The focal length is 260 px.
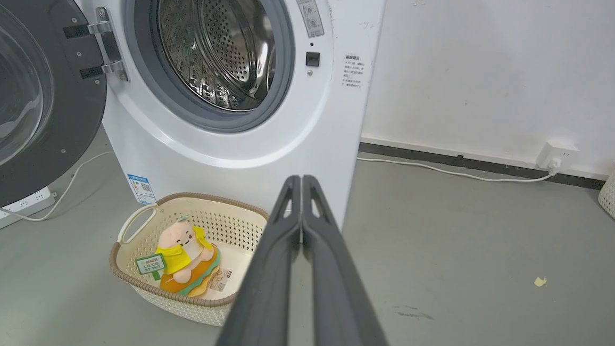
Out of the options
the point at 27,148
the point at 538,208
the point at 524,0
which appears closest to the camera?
the point at 27,148

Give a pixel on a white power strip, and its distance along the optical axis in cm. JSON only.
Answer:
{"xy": [3, 215], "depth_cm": 69.7}

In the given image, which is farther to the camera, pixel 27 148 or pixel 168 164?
pixel 168 164

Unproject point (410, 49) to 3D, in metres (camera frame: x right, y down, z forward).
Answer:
(0.329, -0.396, 0.839)

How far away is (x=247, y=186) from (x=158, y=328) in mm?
347

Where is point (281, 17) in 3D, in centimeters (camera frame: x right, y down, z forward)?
(-4.1, -23.9, 39.3)

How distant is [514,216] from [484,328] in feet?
1.41

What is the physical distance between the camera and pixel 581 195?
0.93 m

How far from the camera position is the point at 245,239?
655mm

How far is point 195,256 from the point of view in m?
0.54

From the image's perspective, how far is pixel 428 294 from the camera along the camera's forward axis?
624mm

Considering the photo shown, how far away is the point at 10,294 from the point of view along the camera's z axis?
546mm

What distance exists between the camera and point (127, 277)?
0.45 meters

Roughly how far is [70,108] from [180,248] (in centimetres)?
33.9

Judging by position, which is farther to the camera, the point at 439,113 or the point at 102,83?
the point at 439,113

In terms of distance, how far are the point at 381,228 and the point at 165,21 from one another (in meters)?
0.76

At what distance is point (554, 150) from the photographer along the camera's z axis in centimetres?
88.1

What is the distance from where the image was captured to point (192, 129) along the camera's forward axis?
0.56m
